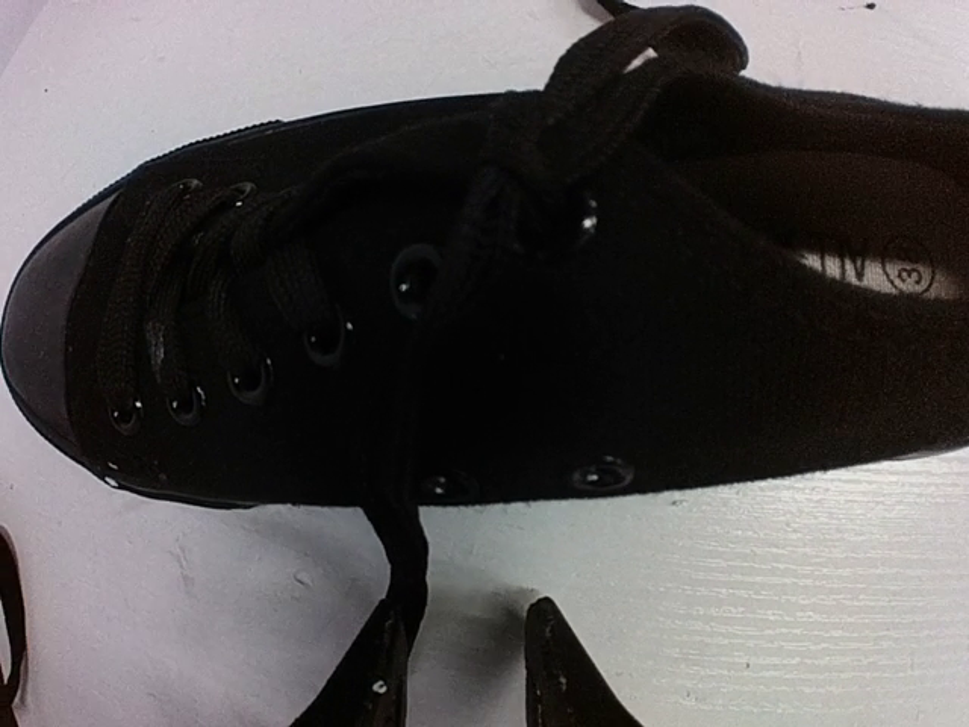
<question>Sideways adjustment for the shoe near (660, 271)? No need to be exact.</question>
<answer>Right 2 cm</answer>
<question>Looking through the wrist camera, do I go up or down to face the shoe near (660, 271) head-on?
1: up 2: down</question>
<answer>1: up</answer>
